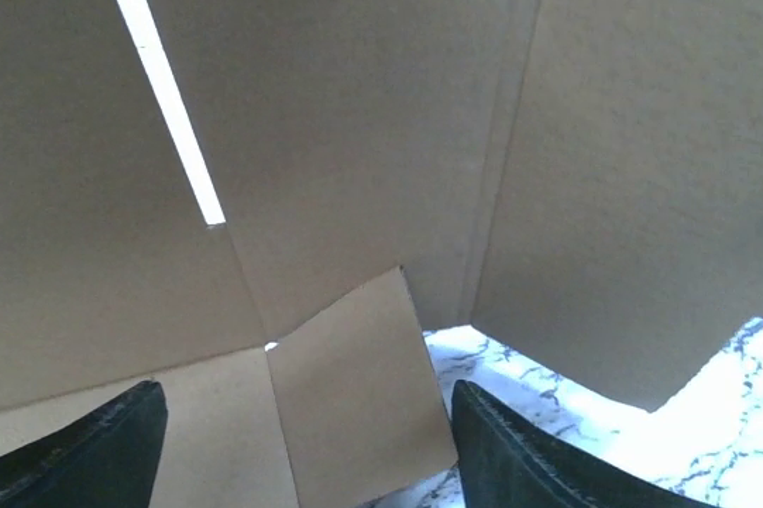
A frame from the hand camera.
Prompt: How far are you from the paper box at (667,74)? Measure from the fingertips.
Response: I estimate 98 mm.

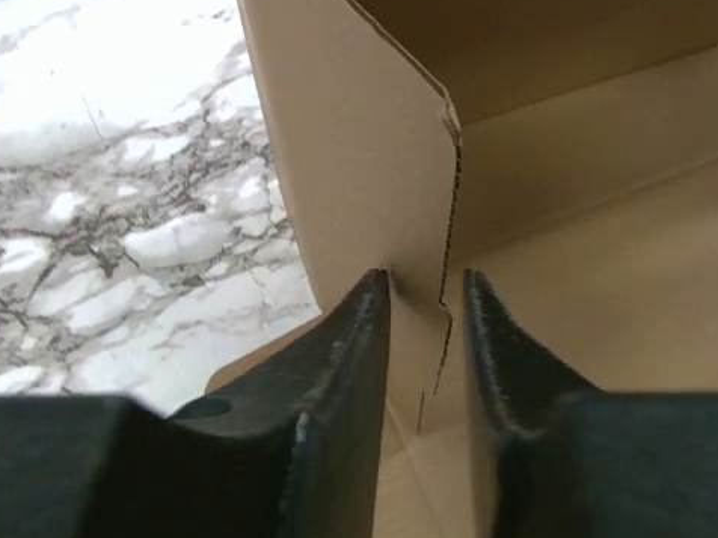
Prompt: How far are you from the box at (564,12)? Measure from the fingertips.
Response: I estimate 157 mm.

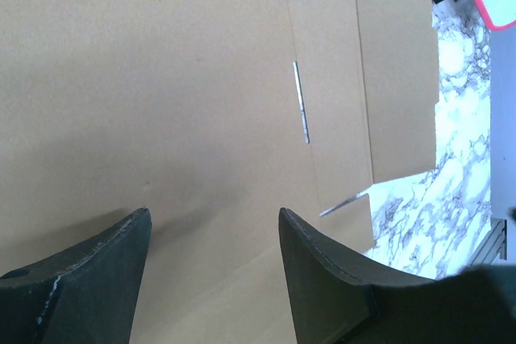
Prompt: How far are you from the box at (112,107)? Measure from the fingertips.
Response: I estimate 71 mm.

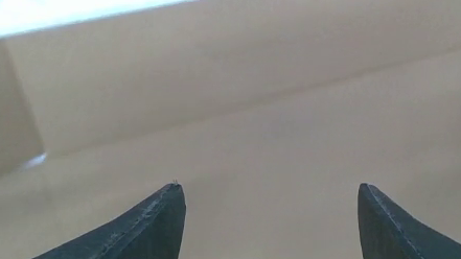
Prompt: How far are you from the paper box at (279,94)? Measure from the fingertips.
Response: I estimate 112 mm.

